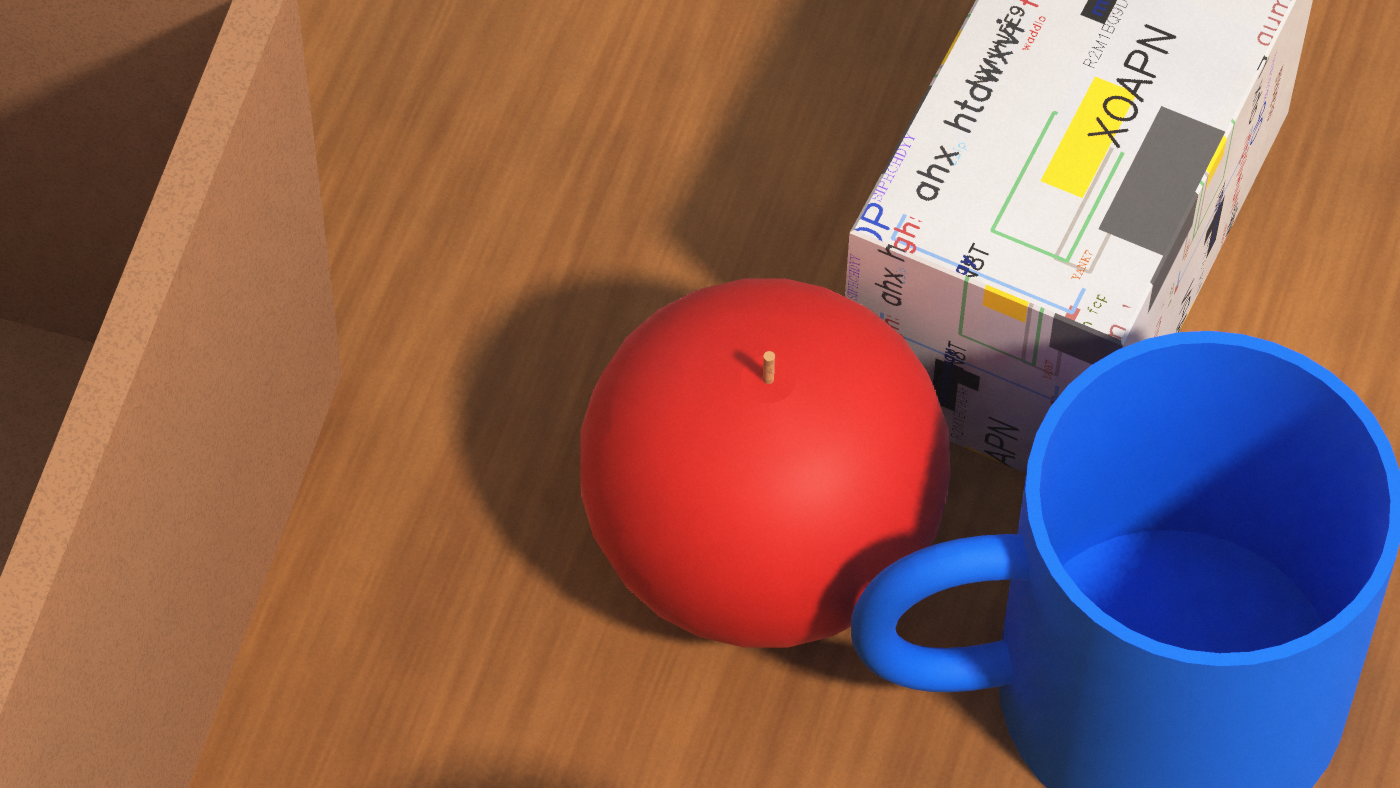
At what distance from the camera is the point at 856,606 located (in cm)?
102.5

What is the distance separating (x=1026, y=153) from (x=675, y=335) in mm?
91

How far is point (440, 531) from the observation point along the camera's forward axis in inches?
43.28

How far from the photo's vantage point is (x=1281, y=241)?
114.0cm

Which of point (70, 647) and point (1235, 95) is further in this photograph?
point (1235, 95)

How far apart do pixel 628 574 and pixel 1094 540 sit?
0.115 metres

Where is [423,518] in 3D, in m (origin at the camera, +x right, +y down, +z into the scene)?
(-0.065, 0.029, 1.101)

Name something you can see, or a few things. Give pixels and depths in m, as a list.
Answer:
- box (1067,192): 1.057 m

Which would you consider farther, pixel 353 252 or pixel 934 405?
pixel 353 252

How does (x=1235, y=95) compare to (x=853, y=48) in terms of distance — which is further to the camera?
(x=853, y=48)

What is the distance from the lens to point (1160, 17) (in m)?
1.080

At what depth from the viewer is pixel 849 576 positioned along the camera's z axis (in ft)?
3.401

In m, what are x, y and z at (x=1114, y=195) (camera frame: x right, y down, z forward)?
(0.093, -0.045, 1.056)

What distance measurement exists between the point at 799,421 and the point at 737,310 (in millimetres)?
33

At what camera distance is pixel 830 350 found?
3.403 feet

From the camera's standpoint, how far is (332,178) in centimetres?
114.6

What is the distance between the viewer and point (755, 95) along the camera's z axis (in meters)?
1.159

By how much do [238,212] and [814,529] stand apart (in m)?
0.148
